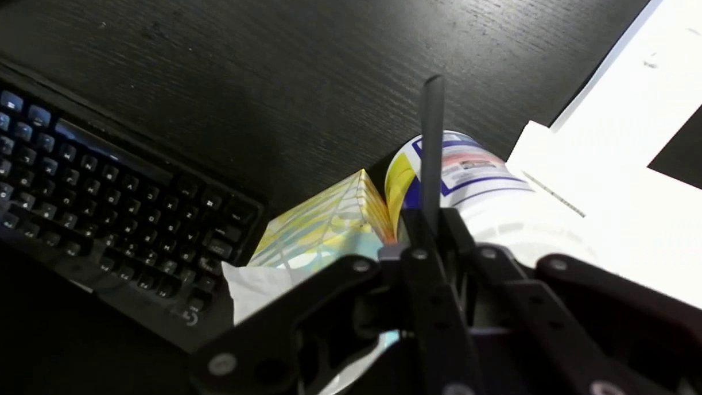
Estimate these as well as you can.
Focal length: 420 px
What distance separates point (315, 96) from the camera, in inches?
15.4 in.
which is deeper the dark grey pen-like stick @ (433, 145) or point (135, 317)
Point (135, 317).
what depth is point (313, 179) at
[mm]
417 mm.
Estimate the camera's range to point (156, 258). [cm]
40.0 cm.
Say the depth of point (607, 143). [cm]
40.1 cm.
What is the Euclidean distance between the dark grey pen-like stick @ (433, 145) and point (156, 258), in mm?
335 mm.
